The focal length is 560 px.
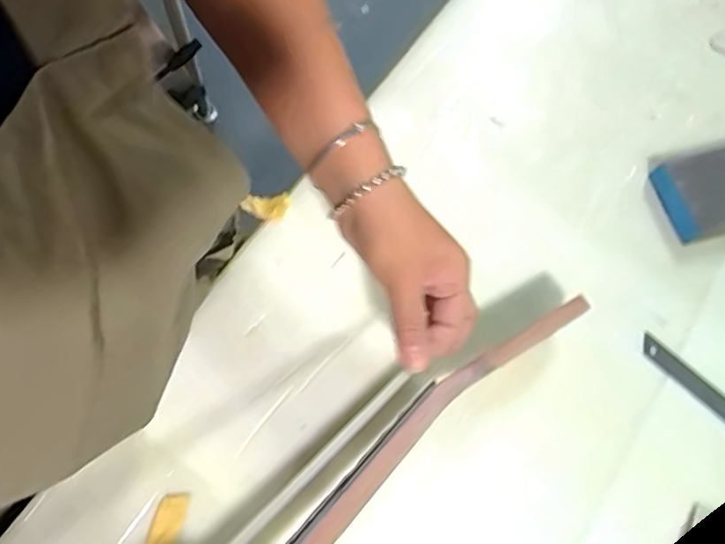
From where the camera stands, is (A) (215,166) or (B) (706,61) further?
(B) (706,61)

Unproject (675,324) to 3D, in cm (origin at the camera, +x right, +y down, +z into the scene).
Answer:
(24.8, 4.1, 44.9)

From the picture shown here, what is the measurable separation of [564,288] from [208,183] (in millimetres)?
337

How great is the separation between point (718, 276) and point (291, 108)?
0.375 metres

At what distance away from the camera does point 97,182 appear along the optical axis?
16.5 cm

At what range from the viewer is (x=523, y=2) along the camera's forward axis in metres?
0.558

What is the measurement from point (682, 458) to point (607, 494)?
0.062m

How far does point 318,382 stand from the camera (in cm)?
40.7

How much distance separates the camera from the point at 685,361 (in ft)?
1.437

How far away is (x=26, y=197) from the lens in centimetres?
14.6

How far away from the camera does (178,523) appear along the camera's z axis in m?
0.383

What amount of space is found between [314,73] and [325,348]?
194 millimetres

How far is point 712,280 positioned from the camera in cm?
46.5

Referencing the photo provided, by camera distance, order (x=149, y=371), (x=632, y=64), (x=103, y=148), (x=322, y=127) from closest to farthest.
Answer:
(x=103, y=148) → (x=149, y=371) → (x=322, y=127) → (x=632, y=64)

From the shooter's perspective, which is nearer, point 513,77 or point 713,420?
point 713,420

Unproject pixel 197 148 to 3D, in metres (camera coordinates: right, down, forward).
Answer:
(-0.058, -0.044, 0.196)

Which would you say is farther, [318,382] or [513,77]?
[513,77]

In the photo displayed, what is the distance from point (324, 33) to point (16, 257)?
228mm

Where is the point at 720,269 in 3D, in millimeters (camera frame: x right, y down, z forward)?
(295, -2, 468)

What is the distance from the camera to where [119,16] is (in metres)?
0.149

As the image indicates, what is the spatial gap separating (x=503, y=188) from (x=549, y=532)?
27.0 cm

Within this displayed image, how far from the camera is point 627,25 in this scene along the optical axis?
0.542 metres

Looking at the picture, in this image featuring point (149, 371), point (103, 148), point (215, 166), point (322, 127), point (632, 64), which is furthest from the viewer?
point (632, 64)
